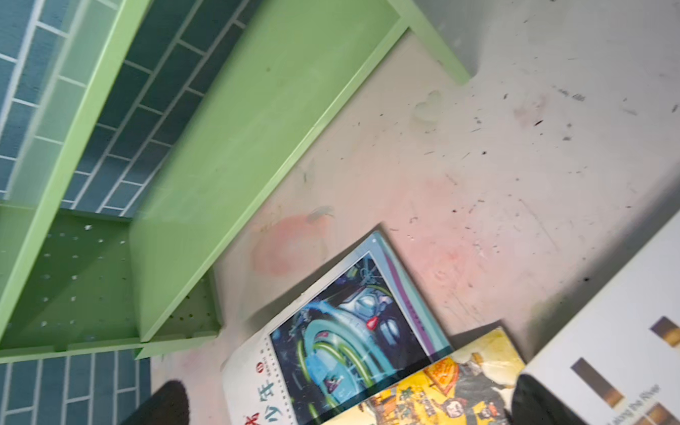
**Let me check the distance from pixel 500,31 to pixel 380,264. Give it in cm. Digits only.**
24.8

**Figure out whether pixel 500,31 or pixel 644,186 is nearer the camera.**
pixel 644,186

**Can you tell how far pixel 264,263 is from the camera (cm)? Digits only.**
52.0

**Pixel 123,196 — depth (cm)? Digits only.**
63.4

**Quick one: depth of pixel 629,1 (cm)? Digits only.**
26.4

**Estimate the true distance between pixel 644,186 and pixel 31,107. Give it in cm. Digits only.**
67.3

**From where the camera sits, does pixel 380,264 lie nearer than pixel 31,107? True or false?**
True

